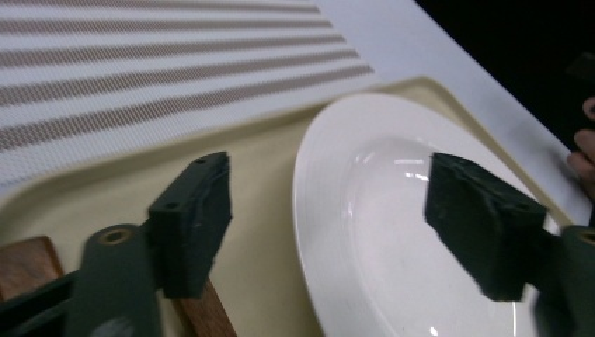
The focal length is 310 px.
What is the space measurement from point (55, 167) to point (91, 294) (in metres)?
0.103

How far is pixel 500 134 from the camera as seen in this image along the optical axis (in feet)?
1.214

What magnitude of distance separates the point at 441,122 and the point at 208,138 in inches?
6.81

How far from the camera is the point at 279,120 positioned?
191mm

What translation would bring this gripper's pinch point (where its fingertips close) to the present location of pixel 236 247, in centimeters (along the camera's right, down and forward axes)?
(-3.8, 3.5, 3.0)

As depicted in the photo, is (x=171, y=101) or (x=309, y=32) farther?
(x=309, y=32)

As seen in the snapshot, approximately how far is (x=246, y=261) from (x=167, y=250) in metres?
0.075

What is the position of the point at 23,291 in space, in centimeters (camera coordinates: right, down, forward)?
(-8.3, 3.7, 9.2)

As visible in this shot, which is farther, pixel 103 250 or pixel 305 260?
pixel 305 260

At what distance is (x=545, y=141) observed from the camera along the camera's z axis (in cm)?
42.1

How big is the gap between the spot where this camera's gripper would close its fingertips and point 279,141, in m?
0.083

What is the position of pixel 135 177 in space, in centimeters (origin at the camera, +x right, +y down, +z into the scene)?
(-7.3, 0.4, 13.6)

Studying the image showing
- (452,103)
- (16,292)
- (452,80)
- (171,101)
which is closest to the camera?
(16,292)

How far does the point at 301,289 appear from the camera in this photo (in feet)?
0.474

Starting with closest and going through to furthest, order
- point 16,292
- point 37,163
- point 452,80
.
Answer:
point 16,292 < point 37,163 < point 452,80

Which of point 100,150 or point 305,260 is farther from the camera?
point 100,150

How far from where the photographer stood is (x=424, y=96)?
0.322 metres

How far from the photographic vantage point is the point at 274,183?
0.171 meters

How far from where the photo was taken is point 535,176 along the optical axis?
0.345 metres

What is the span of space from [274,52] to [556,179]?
0.370m

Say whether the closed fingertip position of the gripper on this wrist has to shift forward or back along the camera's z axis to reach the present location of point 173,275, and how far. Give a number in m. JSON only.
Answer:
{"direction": "back", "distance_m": 0.041}

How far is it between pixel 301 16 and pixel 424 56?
0.189m

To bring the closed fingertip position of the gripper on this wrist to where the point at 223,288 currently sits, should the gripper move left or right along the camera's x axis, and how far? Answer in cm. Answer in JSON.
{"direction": "left", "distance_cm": 4.1}

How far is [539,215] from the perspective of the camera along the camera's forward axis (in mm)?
67

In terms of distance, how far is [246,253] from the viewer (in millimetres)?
142

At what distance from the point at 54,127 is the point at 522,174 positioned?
0.374m

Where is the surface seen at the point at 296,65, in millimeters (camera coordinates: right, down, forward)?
(-1, -85, 251)
